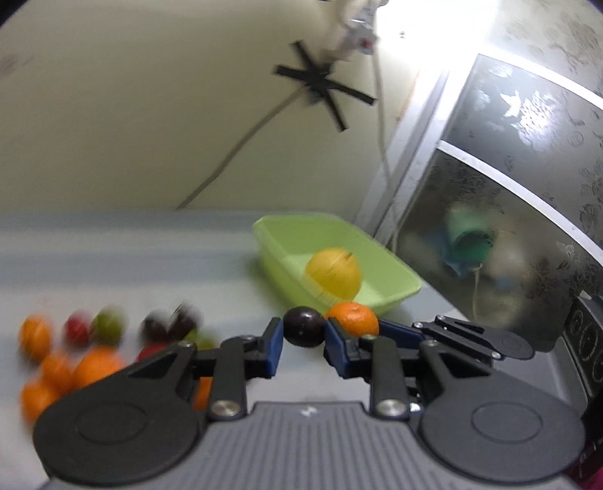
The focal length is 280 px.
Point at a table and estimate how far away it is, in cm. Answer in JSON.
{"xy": [113, 264], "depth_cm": 25.4}
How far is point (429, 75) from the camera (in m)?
0.498
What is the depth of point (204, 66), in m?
0.305
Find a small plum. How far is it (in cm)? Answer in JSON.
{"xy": [303, 331], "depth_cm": 13.9}
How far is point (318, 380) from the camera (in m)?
0.231
